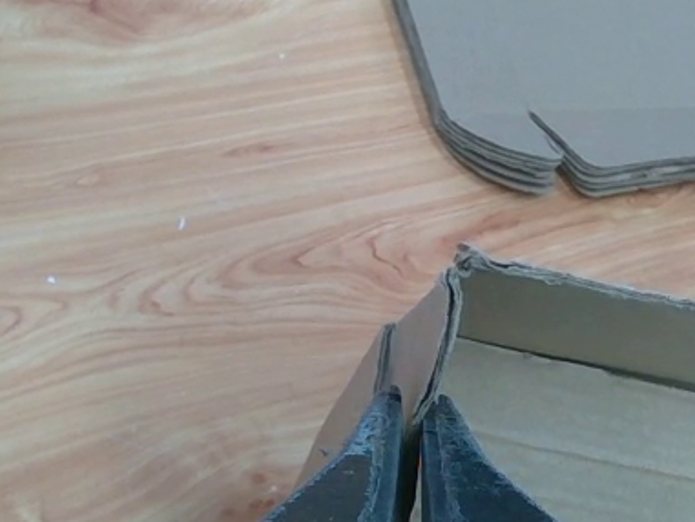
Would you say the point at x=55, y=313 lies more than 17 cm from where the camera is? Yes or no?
yes

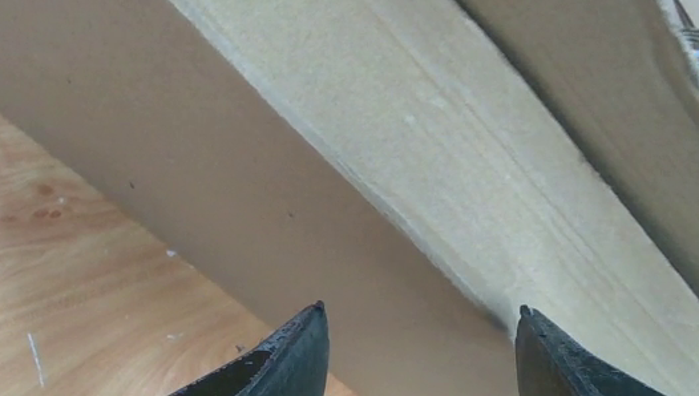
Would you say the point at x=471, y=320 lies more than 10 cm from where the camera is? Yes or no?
yes

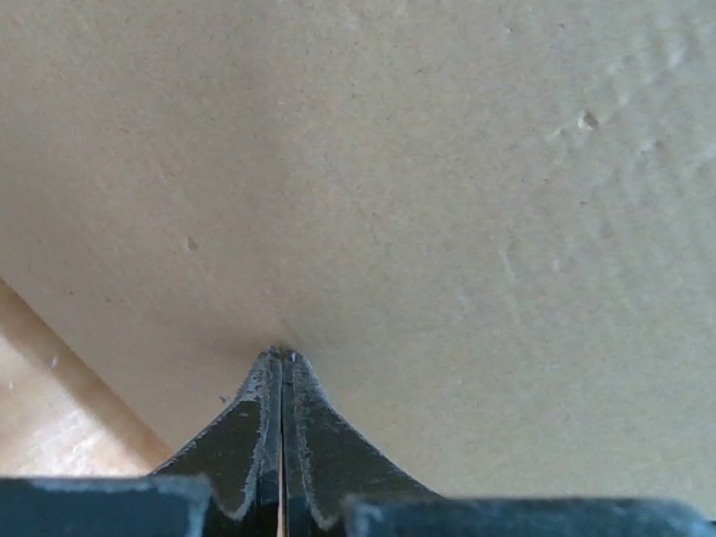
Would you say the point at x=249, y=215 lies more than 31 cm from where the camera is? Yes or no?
no

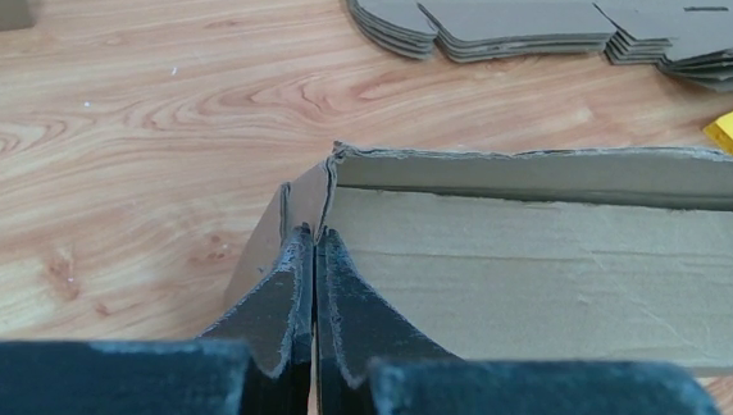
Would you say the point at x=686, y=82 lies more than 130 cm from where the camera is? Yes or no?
no

